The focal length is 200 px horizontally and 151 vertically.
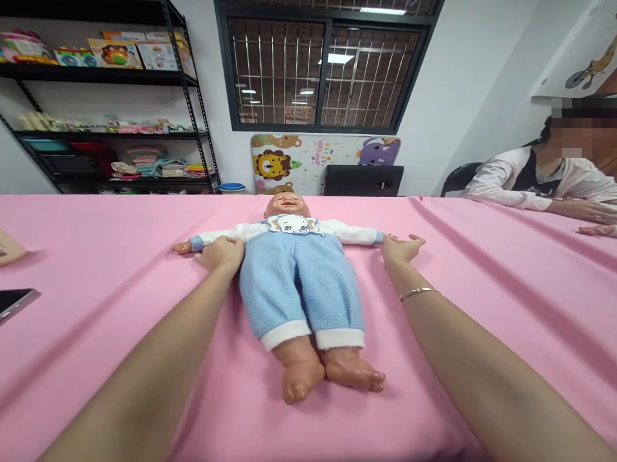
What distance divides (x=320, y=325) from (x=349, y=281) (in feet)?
0.26

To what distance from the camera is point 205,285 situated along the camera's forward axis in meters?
0.27

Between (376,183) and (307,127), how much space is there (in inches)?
44.06

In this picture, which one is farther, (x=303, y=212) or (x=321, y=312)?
(x=303, y=212)

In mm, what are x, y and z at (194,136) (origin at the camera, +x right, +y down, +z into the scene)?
(-977, -1073, 1674)

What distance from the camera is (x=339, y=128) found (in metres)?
2.17

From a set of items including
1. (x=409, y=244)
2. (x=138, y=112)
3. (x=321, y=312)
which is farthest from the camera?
(x=138, y=112)

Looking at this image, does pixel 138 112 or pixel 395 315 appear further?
pixel 138 112

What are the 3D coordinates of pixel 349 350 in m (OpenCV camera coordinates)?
(0.044, 0.171, 0.227)

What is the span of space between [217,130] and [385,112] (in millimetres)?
1738

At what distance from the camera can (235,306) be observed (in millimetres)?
295

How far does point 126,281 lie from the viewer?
0.32 metres

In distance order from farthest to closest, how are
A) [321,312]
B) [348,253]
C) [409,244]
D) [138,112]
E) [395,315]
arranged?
[138,112], [348,253], [409,244], [395,315], [321,312]

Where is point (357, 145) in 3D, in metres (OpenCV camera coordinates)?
(0.514, -1.221, 2.257)

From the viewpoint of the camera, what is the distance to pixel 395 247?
1.321ft

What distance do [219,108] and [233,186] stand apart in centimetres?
91.1

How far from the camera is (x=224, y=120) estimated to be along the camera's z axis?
6.165 ft

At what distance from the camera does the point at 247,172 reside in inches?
85.14

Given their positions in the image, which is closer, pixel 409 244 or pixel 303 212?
pixel 409 244

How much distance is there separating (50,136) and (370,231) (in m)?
3.01

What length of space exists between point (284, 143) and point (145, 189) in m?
1.64

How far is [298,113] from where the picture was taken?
8.031 feet

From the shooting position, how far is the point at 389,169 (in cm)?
245.7
